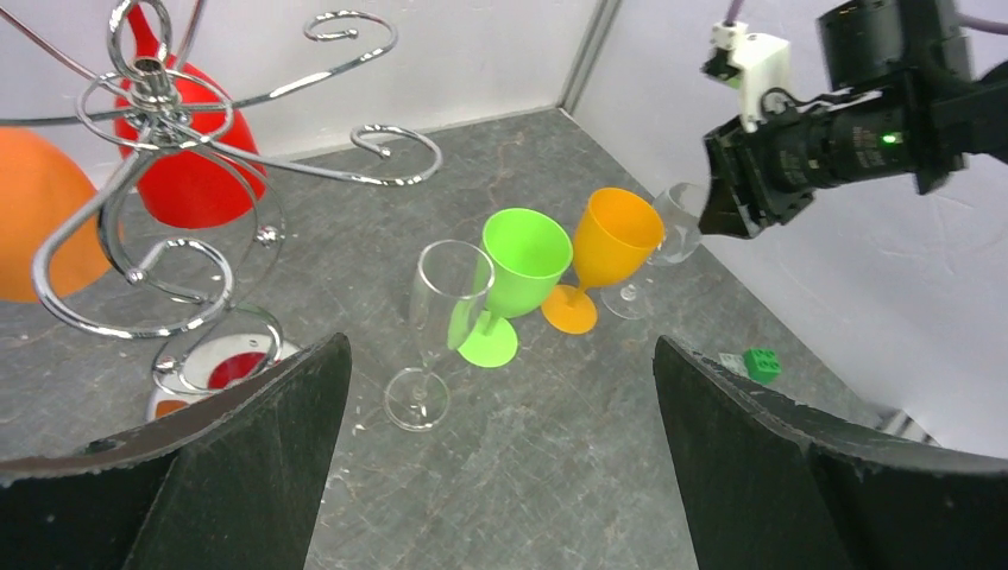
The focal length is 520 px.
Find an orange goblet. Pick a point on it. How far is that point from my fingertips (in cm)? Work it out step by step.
Where the fingertips would meet: at (505, 351), depth: about 14.9 cm
Orange goblet: at (599, 267), depth: about 54.1 cm
Forward = object depth - fingertip depth = 54.1 - 14.9 = 39.2 cm
Right of the fingertips: about 9.4 cm
Down from the fingertips: about -3.9 cm
Straight-line distance = sqrt(forward^2 + right^2 + down^2) = sqrt(39.2^2 + 9.4^2 + (-3.9)^2) = 40.5 cm
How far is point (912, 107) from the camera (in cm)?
32.1
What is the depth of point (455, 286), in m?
0.396
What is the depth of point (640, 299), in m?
0.692
